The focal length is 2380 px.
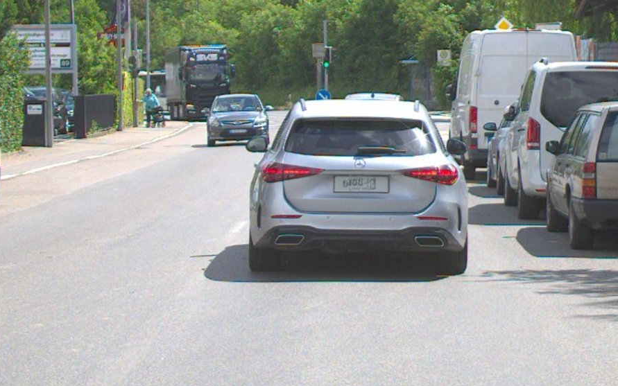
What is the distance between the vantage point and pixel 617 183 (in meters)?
21.9

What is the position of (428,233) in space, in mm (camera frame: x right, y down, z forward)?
(923, 313, 18352)

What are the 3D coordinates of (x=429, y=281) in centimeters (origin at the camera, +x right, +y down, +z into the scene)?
(98, 71, 1927)

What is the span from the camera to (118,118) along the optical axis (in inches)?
3078

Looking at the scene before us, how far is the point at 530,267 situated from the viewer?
20.9 meters

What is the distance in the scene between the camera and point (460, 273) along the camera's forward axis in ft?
63.1

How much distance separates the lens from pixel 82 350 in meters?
14.1

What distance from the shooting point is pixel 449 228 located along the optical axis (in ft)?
60.5

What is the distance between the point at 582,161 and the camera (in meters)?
24.1

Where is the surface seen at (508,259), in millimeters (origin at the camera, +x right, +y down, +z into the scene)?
(1800, 600, 21511)

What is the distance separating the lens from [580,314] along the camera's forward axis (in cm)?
1645

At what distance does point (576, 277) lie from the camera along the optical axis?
1970 centimetres
